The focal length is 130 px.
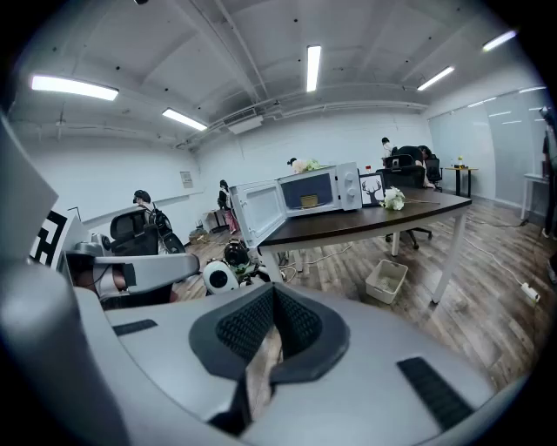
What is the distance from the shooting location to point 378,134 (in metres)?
2.988

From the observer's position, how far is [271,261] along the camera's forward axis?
627mm

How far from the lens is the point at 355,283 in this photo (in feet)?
3.504

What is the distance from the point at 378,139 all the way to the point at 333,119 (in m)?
1.482

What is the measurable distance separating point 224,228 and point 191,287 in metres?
2.873

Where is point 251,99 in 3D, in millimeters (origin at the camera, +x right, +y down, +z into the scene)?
(-732, -3235, 2765)

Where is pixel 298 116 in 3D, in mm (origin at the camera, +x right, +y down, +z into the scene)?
(587, -3089, 3297)

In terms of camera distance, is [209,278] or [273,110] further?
[273,110]

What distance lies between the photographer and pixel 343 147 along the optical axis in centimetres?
332.9

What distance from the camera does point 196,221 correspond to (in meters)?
4.081

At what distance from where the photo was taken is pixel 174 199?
334.3cm

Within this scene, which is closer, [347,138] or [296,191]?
[296,191]

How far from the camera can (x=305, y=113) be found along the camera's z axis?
3238 millimetres

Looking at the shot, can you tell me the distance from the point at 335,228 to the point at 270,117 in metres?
4.033

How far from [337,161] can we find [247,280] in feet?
12.741

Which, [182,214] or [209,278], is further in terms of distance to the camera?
[182,214]

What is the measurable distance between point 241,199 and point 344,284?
1.210 metres

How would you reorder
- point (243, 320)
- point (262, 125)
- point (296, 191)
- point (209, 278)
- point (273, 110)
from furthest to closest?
point (262, 125) → point (273, 110) → point (209, 278) → point (296, 191) → point (243, 320)

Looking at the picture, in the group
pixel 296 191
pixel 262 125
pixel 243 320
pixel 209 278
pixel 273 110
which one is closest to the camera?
pixel 243 320

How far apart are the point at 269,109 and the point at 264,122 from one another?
53.6cm

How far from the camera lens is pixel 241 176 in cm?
408.1

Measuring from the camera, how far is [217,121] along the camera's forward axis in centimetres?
290.3

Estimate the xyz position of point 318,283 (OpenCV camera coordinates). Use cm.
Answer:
(40.8, 63.7, 121.5)
